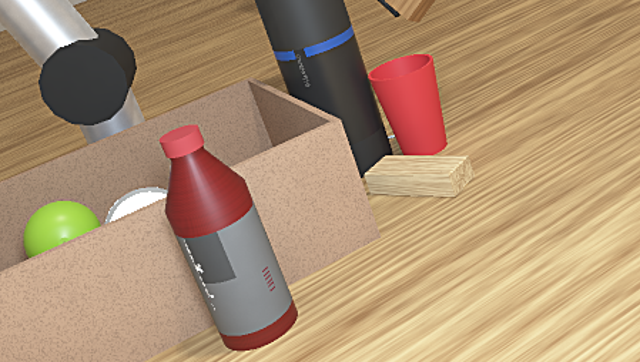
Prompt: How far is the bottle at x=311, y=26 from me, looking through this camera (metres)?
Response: 0.834

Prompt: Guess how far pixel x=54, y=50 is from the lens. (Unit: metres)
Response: 0.935

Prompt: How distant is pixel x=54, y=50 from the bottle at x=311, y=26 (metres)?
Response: 0.296

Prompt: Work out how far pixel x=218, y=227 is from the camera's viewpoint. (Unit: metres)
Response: 0.625

